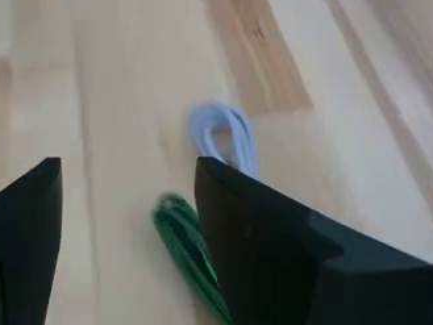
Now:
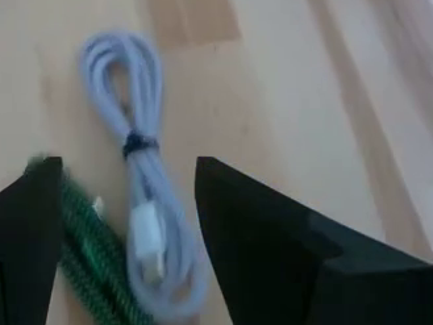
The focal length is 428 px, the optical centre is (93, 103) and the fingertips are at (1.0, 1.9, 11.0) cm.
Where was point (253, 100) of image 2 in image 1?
[329, 156]
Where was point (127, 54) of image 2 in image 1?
[227, 120]
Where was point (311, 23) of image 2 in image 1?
[369, 95]
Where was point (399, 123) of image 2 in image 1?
out of view
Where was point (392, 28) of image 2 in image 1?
out of view
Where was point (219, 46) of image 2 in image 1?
[295, 113]
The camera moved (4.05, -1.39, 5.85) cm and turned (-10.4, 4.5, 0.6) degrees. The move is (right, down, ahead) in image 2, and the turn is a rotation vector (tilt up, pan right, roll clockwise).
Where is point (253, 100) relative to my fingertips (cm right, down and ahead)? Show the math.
In image 1: (329, 156)
Lens distortion: small
With the camera's turn undone = (329, 156) rotated by (10.4, -4.5, -0.6) degrees = (286, 75)
Disparity in x = 286 − 253 = 33 px
Pixels from centre = 286 − 93 = 193 px
Depth = (focal length × move right − pixels from centre × move ahead) / disparity = (428 × 4.05 − 193 × 5.85) / 33 = (1733.4 − 1129.05) / 33 = 604.35 / 33 = 18.3 cm
Right of the camera = (x − centre x) × depth / focal length = (253 − 93) × 18.3 / 428 = 6.8 cm
Down from the camera = (y − centre y) × depth / focal length = (100 − 103) × 18.3 / 428 = -0.1 cm
Offset = (right, down, depth) − fingertips = (6.8, -0.1, 18.3) − (1.0, 1.9, 11.0) = (5.8, -2.0, 7.3) cm
Would closing now pinch that exact spot? no
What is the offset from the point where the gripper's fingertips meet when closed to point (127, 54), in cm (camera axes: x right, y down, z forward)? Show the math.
In image 1: (227, 120)
Lens distortion: small
With the camera's turn undone = (227, 120) rotated by (10.4, -4.5, -0.6) degrees = (192, 41)
Disparity in x = 192 − 127 = 65 px
Pixels from centre = 192 − 93 = 99 px
Depth = (focal length × move right − pixels from centre × move ahead) / disparity = (428 × 4.05 − 99 × 5.85) / 65 = (1733.4 − 579.15) / 65 = 1154.25 / 65 = 17.8 cm
Right of the camera = (x − centre x) × depth / focal length = (127 − 93) × 17.8 / 428 = 1.4 cm
Down from the camera = (y − centre y) × depth / focal length = (54 − 103) × 17.8 / 428 = -2.0 cm
Offset = (right, down, depth) − fingertips = (1.4, -2.0, 17.8) − (1.0, 1.9, 11.0) = (0.4, -3.9, 6.8) cm
Would closing now pinch that exact spot? no
